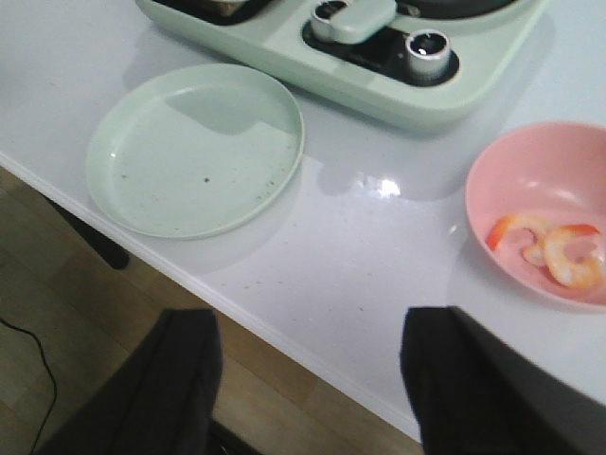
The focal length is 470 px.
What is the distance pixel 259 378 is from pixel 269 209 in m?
0.784

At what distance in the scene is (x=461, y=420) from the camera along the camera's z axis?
78mm

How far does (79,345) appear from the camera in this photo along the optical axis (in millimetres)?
1184

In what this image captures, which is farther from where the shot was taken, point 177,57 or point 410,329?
point 177,57

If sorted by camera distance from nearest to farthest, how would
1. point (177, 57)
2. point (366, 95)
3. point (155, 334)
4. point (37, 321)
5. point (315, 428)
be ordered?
point (155, 334) → point (366, 95) → point (177, 57) → point (315, 428) → point (37, 321)

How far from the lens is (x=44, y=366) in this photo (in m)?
1.166

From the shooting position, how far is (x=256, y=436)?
100.5 cm

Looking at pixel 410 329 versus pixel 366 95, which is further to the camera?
pixel 366 95

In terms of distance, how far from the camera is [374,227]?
357mm

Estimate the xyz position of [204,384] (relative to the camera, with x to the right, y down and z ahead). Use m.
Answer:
(-0.020, 0.034, 0.095)

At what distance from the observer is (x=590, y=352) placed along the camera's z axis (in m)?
0.296

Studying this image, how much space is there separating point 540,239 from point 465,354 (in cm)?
26.5

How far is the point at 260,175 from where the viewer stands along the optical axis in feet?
1.262

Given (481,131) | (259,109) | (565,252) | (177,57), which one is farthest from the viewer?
(177,57)

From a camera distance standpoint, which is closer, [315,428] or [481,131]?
[481,131]

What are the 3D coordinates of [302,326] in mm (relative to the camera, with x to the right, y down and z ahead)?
(2, 76, 324)

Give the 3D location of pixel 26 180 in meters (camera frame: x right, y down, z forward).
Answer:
(-0.245, -0.032, 0.421)

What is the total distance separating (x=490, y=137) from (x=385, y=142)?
85mm

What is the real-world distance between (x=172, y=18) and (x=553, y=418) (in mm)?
452

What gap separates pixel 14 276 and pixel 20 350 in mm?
222

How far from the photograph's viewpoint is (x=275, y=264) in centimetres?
34.9

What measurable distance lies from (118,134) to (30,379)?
100.0cm

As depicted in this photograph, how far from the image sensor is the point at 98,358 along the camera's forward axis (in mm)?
1161
